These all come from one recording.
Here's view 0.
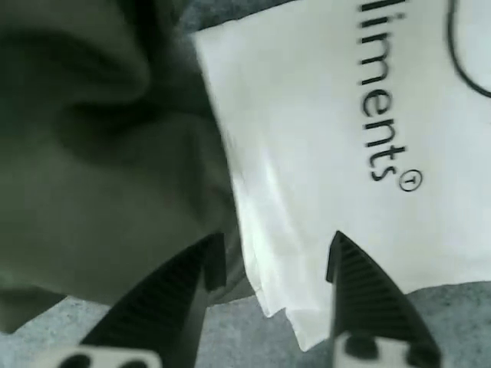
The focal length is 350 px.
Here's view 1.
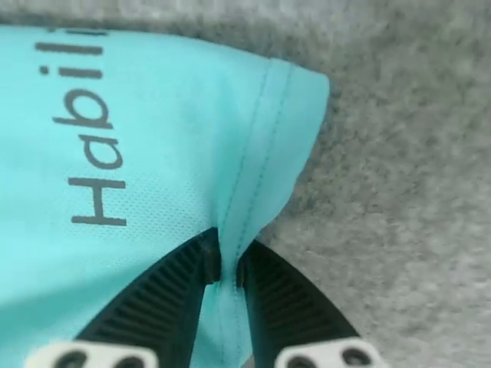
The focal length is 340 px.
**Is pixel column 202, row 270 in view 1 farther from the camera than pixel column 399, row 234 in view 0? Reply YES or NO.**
NO

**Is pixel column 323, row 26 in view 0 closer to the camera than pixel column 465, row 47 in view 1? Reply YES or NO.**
NO

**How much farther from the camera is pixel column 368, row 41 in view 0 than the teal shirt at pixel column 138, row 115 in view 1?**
1.6 inches

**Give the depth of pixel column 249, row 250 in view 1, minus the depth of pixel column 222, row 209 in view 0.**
-1.3 inches

